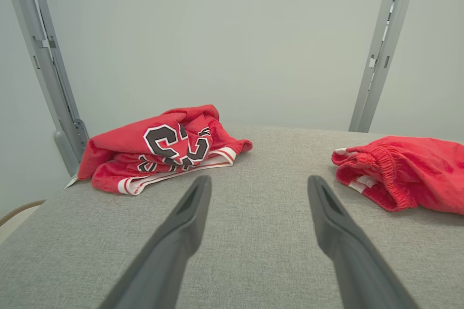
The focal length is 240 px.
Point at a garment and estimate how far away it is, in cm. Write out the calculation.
Position in the image: (175, 143)
Endpoints: (77, 175), (224, 130)
Apparent span = √((224 − 77)² + (175 − 130)²) = 154 px
Real span ≈ 22.4 cm
Distance from the camera = focal length × real span / apparent span = 240 × 22.4 / 154 = 34.9 cm
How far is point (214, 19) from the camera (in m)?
0.697
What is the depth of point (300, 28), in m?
0.703
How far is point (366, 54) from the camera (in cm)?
73.1
